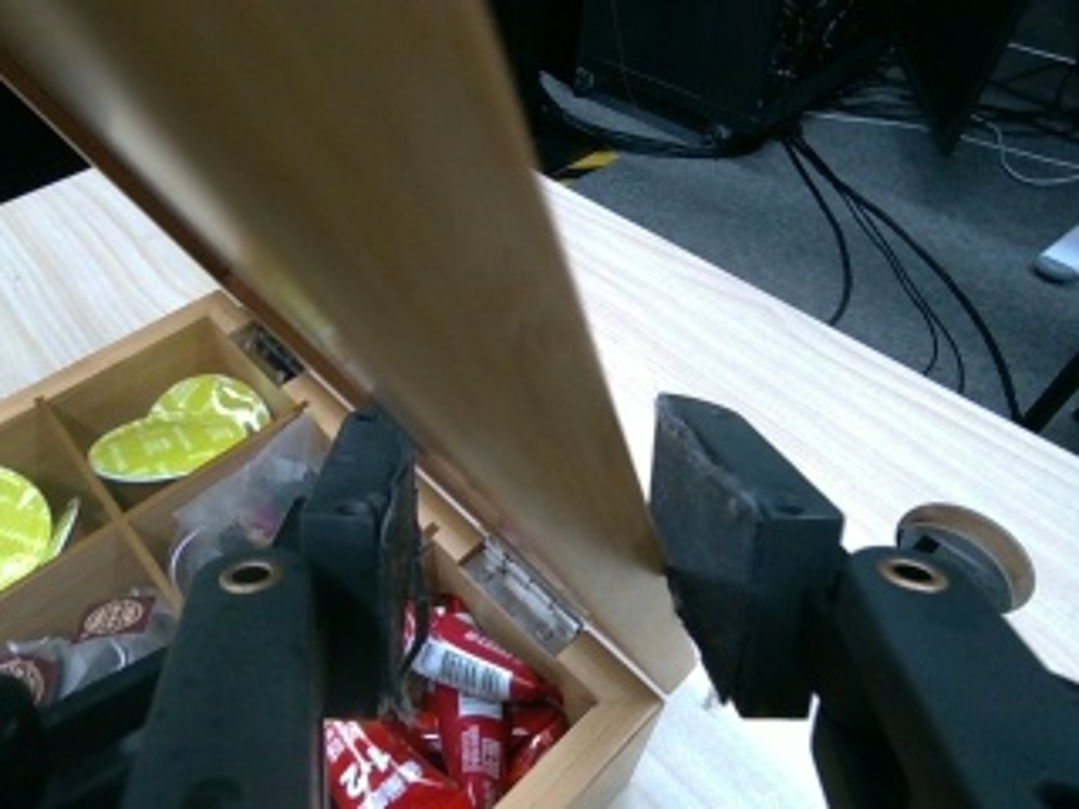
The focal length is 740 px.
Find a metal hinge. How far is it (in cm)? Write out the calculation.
Position in the image: (510, 581)
Endpoints: (481, 553), (569, 641)
Apparent size = sqrt((569 - 481)^2 + (641 - 553)^2) = 124 px
Physical size: about 3.5 cm
Distance from the camera = focal length * physical size / apparent size = 740 * 3.5 / 124 = 20.9 cm
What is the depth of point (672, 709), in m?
0.26
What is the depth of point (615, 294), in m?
0.41
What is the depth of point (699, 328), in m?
0.39
